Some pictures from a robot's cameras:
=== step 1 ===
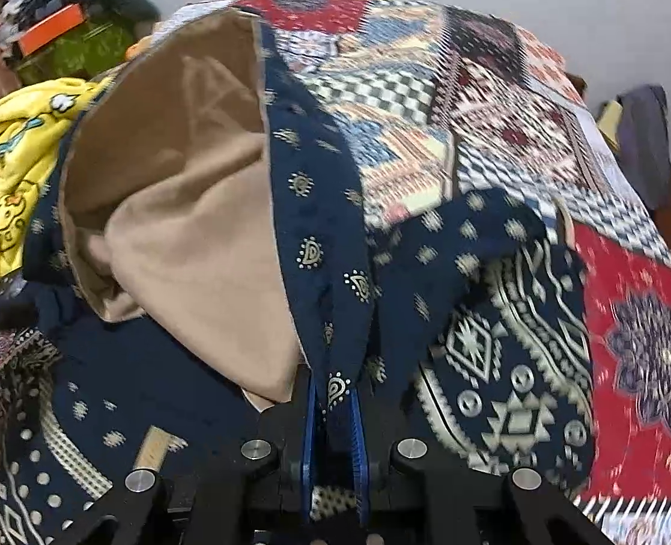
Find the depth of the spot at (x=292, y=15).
around 531 mm

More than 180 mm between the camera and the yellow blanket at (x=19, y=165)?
yes

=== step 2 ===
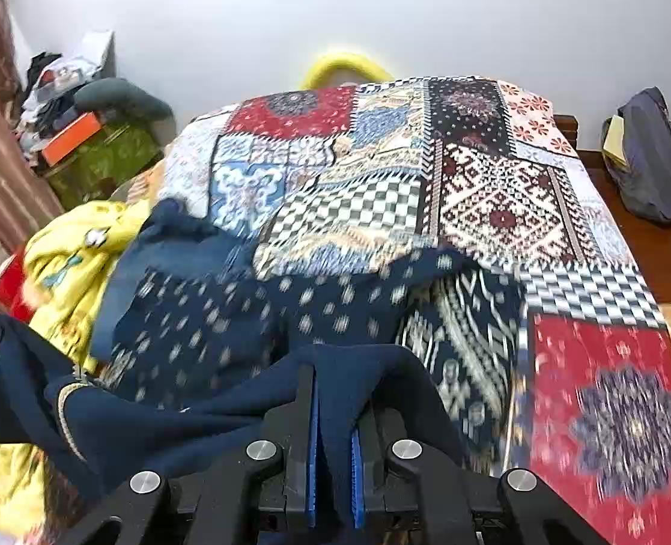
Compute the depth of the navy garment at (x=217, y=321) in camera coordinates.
around 306 mm

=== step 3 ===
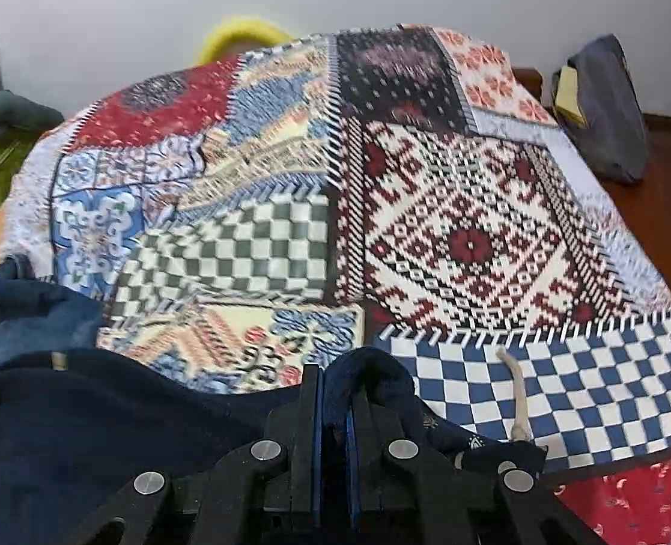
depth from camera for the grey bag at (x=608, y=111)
around 822 mm

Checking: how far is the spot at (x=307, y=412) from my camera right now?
around 89 mm

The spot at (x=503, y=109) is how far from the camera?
around 364 mm

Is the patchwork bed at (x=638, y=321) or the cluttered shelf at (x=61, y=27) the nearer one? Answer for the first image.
the patchwork bed

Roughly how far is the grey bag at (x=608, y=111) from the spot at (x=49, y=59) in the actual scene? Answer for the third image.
around 1942 mm

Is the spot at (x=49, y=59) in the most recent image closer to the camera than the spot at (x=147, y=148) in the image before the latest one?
yes

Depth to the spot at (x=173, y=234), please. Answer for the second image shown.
around 542 mm

